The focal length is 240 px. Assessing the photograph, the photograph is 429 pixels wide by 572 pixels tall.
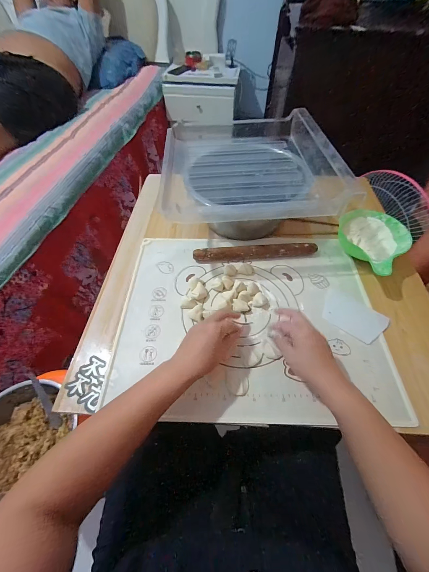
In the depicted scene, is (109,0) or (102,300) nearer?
(102,300)

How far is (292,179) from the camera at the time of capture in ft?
1.78

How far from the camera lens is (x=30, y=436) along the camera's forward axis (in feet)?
1.66

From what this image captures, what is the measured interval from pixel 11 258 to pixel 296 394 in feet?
2.64

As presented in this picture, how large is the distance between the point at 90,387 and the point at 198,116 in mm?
1722

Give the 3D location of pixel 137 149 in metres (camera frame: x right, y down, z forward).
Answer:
(-0.405, -0.713, 1.254)

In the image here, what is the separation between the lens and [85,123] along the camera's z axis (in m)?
1.08

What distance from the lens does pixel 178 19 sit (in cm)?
144.9

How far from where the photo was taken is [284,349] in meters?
0.38

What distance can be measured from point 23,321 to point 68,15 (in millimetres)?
1528

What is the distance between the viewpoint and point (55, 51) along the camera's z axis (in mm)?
1079

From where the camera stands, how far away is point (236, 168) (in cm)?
59.0

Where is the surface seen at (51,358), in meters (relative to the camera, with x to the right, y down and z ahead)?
(-0.546, 0.243, 0.803)

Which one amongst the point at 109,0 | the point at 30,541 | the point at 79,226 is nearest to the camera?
the point at 30,541

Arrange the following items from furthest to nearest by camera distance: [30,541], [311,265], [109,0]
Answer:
[109,0]
[311,265]
[30,541]

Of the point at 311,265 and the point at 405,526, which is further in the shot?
the point at 311,265

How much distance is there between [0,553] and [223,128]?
1.90 metres

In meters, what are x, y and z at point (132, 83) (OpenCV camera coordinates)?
(-0.466, -1.156, 1.368)

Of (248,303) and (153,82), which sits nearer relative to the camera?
(248,303)

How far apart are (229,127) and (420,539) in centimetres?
187.9

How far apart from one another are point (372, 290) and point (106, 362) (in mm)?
558

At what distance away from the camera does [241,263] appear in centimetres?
54.6

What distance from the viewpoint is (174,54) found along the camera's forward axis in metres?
1.54
